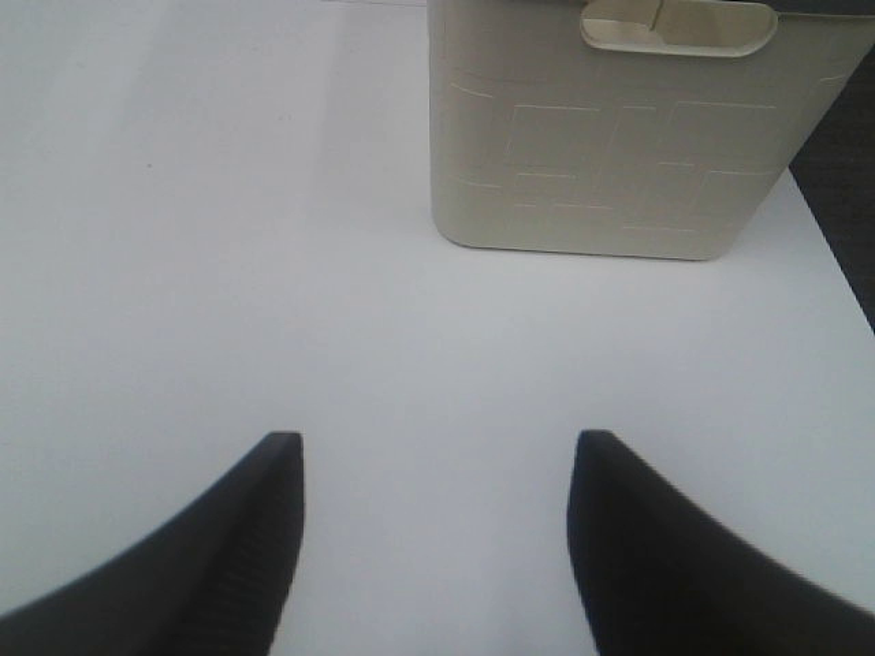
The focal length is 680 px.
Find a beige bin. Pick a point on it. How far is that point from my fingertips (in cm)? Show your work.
Where the fingertips would meet: pixel (438, 481), depth ≈ 12.0 cm
Beige bin: pixel (615, 130), depth ≈ 36.1 cm
Forward = object depth - fingertip depth = 36.1 - 12.0 = 24.1 cm
Right of the fingertips ≈ 9.3 cm
Down from the fingertips ≈ -12.3 cm
Straight-line distance = √(forward² + right² + down²) = √(24.1² + 9.3² + (-12.3)²) = 28.6 cm
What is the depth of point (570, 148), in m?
0.373
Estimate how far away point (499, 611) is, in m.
0.325
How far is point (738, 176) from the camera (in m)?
0.386
